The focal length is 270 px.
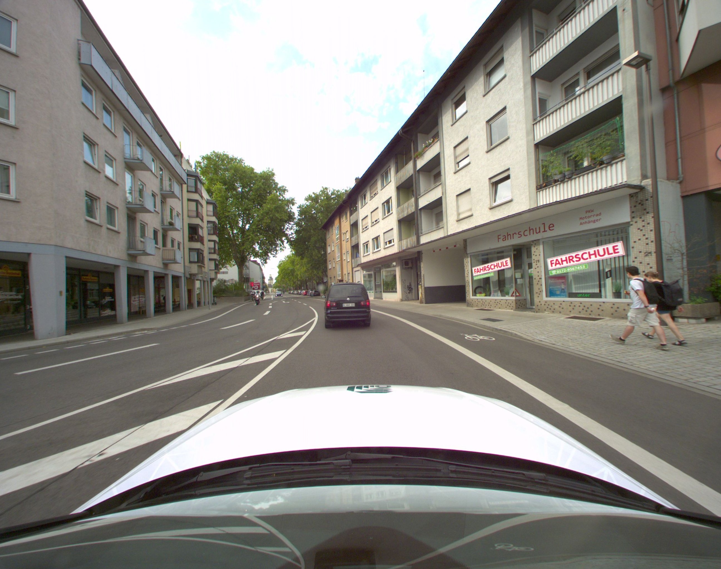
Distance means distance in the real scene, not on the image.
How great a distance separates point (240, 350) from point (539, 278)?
11.2m

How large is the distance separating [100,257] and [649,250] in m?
22.7

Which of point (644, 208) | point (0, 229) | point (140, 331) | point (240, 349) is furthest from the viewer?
point (140, 331)

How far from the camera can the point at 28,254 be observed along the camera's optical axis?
410 inches

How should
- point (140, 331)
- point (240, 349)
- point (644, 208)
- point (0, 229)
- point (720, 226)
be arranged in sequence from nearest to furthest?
point (240, 349) → point (644, 208) → point (720, 226) → point (0, 229) → point (140, 331)

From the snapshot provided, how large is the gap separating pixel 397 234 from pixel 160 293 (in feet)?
91.6

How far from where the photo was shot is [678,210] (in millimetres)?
8016

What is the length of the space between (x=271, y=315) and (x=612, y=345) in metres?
16.4

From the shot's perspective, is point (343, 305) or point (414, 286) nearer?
point (343, 305)

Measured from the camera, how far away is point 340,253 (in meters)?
39.9

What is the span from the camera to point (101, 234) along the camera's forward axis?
14.0 metres

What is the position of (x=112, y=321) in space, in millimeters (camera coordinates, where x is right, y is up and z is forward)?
(-18308, -2727, 19505)

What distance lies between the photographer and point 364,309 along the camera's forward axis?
952 cm

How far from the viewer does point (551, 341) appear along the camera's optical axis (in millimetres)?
6869

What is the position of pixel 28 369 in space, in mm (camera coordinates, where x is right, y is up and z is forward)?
(-7552, -1923, 6039)

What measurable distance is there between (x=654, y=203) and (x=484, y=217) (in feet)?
22.0

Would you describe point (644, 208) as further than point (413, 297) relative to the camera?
No

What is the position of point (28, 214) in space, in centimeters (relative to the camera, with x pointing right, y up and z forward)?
(-1304, 261, 1045)

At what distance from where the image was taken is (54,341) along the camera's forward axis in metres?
10.5

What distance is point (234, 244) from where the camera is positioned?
55634 millimetres

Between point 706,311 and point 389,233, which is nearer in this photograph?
point 706,311

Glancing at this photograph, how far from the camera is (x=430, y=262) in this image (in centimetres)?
1941

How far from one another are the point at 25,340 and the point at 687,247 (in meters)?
23.7
